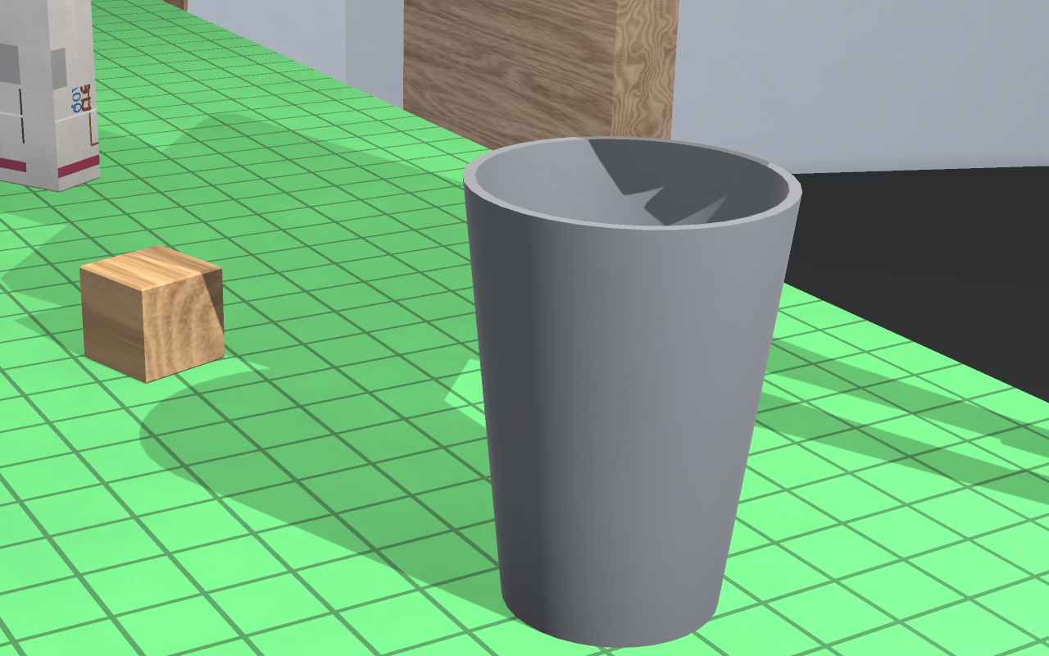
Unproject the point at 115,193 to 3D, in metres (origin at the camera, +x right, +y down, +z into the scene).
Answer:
(-0.183, -0.060, 0.802)

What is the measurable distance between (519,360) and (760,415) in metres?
0.185

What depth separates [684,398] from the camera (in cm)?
41.8

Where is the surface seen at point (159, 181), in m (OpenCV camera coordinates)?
(-0.168, -0.067, 0.822)

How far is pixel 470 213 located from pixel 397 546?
0.113 meters

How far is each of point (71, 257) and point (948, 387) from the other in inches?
13.63

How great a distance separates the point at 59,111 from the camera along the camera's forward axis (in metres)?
0.790

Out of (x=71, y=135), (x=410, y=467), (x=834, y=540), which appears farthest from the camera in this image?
(x=71, y=135)

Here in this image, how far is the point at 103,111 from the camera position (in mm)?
942

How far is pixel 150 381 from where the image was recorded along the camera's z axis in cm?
59.8

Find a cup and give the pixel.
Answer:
(622,371)

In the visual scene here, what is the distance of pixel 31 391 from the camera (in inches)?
23.15

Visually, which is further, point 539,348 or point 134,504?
point 134,504

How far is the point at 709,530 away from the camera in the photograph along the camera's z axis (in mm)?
442

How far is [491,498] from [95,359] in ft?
0.550

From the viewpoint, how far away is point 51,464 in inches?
21.12

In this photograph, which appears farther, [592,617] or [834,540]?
[834,540]

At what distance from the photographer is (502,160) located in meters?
0.454
